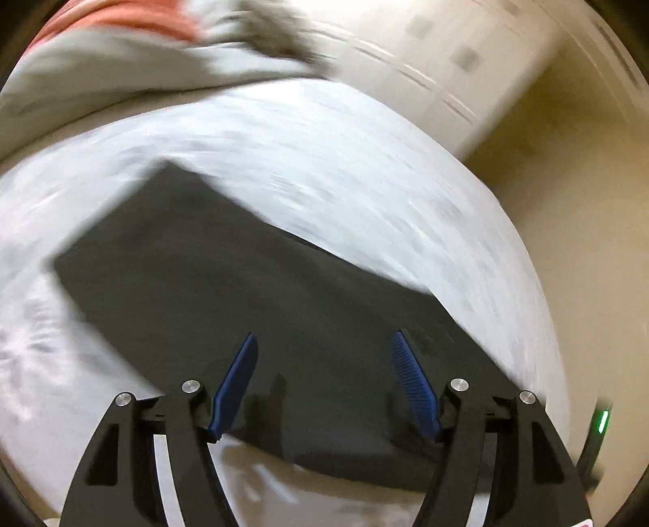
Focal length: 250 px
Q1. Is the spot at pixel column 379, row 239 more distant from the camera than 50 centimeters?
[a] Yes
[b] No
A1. b

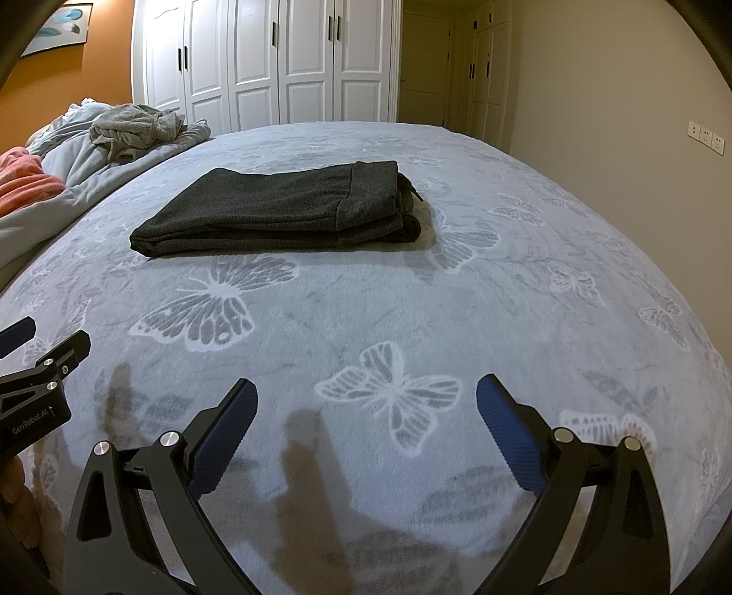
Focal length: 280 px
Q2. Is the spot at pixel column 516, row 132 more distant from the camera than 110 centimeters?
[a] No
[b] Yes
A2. b

